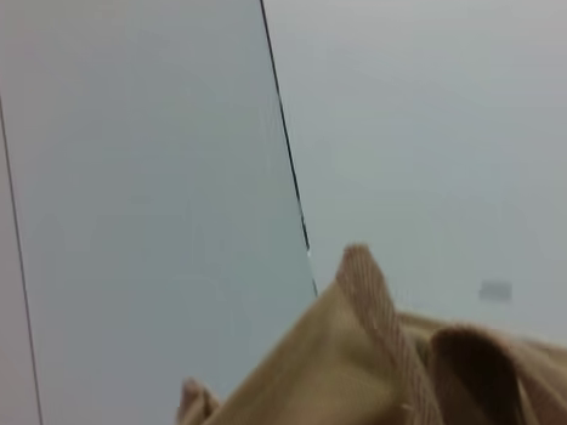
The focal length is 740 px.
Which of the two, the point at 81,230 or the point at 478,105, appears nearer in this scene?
the point at 81,230

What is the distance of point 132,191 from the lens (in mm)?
700

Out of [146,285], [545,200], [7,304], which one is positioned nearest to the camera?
[7,304]

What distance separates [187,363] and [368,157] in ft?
1.128

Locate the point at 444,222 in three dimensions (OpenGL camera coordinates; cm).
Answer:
(18.1, -1.2, -84.2)

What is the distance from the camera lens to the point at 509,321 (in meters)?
0.802

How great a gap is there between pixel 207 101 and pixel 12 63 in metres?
0.249

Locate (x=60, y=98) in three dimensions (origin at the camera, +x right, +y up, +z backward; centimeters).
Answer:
(-19.9, 10.1, -65.7)

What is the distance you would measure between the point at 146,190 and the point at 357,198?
0.284 m

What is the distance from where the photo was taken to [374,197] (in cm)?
88.3

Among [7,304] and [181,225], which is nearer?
[7,304]

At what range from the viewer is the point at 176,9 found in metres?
0.828

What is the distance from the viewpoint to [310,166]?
36.36 inches

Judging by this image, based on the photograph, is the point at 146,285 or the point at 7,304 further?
the point at 146,285

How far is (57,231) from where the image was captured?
0.615 m

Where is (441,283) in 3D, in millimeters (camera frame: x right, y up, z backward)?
(177, -80, -838)

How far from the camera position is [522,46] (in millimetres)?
818

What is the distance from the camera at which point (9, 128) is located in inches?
23.79

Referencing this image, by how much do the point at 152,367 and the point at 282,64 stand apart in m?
0.454

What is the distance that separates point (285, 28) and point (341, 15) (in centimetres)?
7.6

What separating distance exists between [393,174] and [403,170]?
12 mm

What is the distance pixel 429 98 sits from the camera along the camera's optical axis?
0.862 meters

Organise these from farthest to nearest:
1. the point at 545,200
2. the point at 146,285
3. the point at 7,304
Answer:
the point at 545,200 → the point at 146,285 → the point at 7,304
